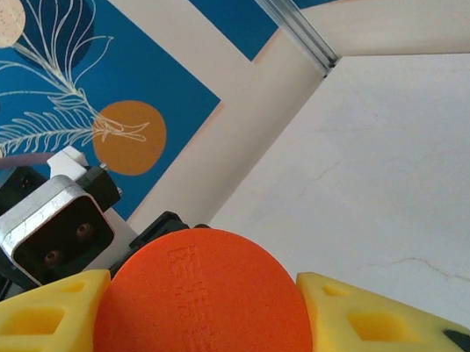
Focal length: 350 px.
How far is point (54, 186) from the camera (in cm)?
15.7
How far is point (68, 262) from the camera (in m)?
0.166
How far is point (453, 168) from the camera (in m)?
0.406
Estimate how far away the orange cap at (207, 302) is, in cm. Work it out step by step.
True span: about 4.6 cm
Edge pixels: (101, 302), (304, 302)
Span in pixels = 304 - 101 = 203 px
Depth = focal length * true span / span in pixels = 350 * 4.6 / 203 = 7.9 cm
